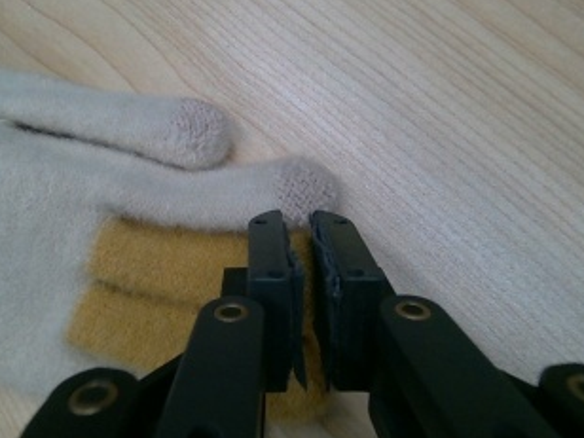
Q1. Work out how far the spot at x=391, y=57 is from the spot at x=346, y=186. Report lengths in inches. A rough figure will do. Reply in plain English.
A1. It's about 2 in.

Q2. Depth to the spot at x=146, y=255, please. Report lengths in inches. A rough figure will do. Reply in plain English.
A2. About 4 in from the camera.

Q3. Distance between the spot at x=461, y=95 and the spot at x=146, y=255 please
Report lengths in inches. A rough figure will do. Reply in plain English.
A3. It's about 4 in.

